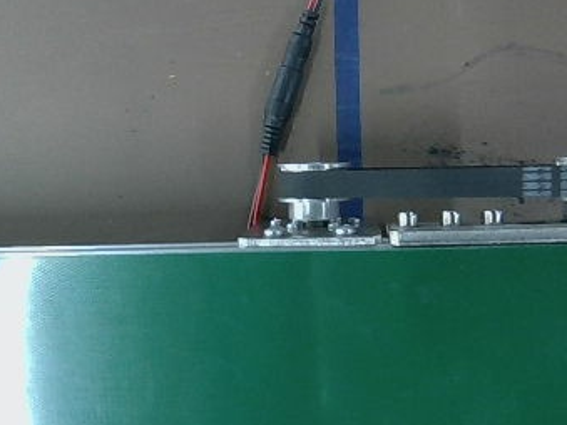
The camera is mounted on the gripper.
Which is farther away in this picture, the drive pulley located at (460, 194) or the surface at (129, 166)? surface at (129, 166)
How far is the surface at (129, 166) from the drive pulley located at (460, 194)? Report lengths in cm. 14.5
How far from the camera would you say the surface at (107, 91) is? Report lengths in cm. 33.3
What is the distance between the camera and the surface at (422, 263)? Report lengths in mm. 259
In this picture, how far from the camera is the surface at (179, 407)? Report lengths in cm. 27.0
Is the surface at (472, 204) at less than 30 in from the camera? Yes
